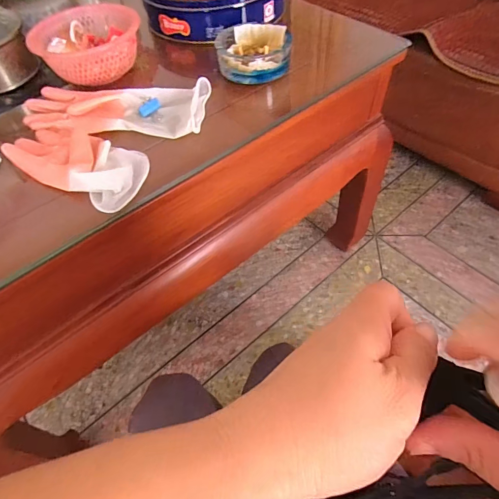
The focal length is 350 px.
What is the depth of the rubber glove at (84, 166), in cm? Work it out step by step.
Edge pixels: (2, 144), (128, 204)
Real size ≈ 18.8 cm
Size in the image = sqrt((128 - 2)^2 + (204 - 144)^2) = 140 px
Depth = focal length * real size / size in the image = 350 * 18.8 / 140 = 47.0 cm
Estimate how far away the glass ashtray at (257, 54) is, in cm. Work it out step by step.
Edge pixels: (214, 45), (291, 45)
Real size ≈ 13.2 cm
Size in the image = 291 - 214 = 77 px
Depth = focal length * real size / size in the image = 350 * 13.2 / 77 = 60.0 cm
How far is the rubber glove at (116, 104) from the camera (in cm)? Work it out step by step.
Edge pixels: (23, 118), (206, 105)
Real size ≈ 28.4 cm
Size in the image = sqrt((206 - 23)^2 + (118 - 105)^2) = 183 px
Depth = focal length * real size / size in the image = 350 * 28.4 / 183 = 54.3 cm
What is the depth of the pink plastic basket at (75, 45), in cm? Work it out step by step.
Edge pixels: (26, 45), (137, 45)
Real size ≈ 19.0 cm
Size in the image = 137 - 26 = 111 px
Depth = focal length * real size / size in the image = 350 * 19.0 / 111 = 59.9 cm
